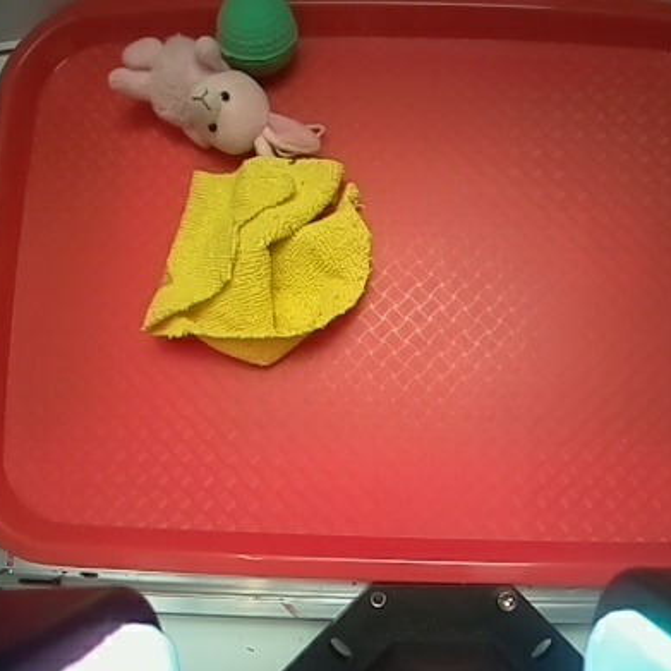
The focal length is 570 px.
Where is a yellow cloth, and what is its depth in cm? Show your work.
Position in the image: (261, 273)
Edge pixels: (238, 358), (297, 160)
Span in pixels = √((297 - 238)² + (358 - 160)²) = 207 px
True span ≈ 9.8 cm
Depth = focal length · true span / span in pixels = 570 · 9.8 / 207 = 27.0 cm
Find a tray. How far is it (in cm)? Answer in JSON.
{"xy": [544, 402], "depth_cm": 26.8}
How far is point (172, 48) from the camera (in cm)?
26.5
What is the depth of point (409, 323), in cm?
27.2
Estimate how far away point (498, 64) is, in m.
0.28
